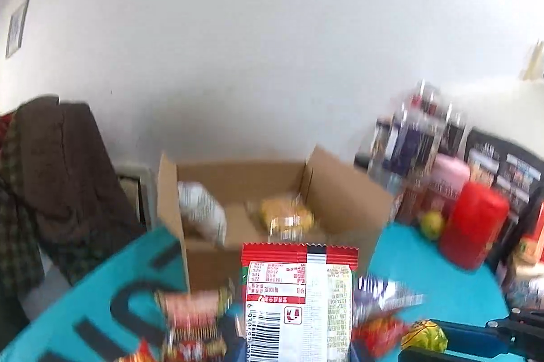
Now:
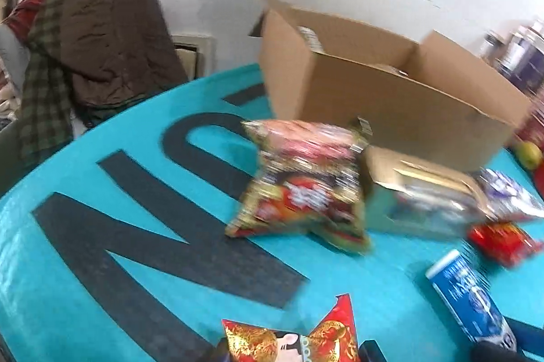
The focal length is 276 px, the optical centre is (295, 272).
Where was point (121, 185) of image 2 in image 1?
[90, 344]
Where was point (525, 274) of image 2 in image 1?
hidden
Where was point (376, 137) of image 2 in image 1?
hidden
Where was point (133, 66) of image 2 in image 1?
[86, 203]
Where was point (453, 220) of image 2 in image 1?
hidden
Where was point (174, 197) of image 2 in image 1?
[123, 351]
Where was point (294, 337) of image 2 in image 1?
out of view
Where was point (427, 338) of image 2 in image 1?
out of view
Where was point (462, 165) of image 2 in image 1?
hidden
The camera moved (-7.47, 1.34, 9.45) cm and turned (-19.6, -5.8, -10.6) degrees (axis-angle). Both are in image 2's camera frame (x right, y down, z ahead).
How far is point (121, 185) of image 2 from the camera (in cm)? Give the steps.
Same point in image 1: (90, 344)
Lens distortion: too large to triangulate
Depth by eye ≈ 15.1 cm
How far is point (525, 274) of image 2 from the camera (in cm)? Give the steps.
Same point in image 1: hidden, so can't triangulate
Depth by eye ≈ 20.6 cm
